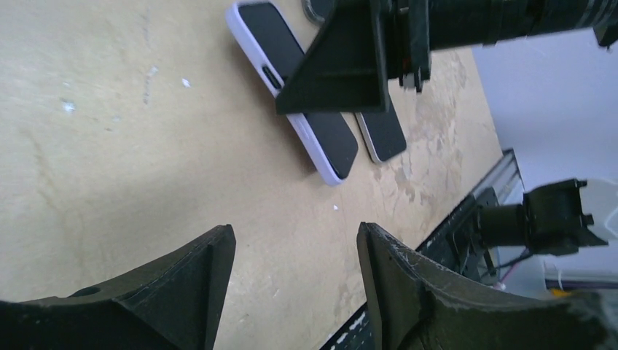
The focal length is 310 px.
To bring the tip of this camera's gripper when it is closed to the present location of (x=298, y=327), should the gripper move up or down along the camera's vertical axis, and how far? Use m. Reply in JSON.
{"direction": "down", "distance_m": 0.093}

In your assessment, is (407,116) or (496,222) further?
(496,222)

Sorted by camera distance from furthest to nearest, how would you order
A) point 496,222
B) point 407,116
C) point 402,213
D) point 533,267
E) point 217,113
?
point 533,267 > point 496,222 > point 407,116 > point 402,213 > point 217,113

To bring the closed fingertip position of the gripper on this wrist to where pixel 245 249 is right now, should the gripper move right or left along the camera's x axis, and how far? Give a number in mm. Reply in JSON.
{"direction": "left", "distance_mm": 42}

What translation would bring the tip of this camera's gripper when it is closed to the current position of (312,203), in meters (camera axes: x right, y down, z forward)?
(0.006, -0.002, 0.129)

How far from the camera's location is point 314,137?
0.23 m

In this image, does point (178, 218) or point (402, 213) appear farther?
point (402, 213)

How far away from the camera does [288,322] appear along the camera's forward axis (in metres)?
0.24

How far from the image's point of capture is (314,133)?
8.96 inches

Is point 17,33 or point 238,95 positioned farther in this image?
point 238,95

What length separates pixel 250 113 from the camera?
0.815ft

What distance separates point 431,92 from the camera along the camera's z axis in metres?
0.47

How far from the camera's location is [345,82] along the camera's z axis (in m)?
0.19

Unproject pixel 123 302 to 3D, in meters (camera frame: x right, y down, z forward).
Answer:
(-0.038, 0.025, 0.062)

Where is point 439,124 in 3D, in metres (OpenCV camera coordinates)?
(0.192, -0.082, 0.475)

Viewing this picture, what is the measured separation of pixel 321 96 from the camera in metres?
0.20

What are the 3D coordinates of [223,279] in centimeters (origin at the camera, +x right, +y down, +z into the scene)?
(-3.8, 4.2, 13.1)

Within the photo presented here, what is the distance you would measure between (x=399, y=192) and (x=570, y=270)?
570 mm

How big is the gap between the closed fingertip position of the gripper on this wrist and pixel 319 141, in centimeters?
9.8

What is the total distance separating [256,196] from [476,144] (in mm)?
479

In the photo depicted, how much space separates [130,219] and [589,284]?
2.747 feet

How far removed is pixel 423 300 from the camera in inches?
2.79

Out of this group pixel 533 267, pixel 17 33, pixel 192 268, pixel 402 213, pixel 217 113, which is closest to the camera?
pixel 192 268

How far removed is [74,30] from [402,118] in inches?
13.36

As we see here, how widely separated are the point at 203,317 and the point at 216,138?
0.474ft

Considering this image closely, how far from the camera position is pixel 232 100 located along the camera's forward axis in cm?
24.0

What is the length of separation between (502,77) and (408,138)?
0.39 metres
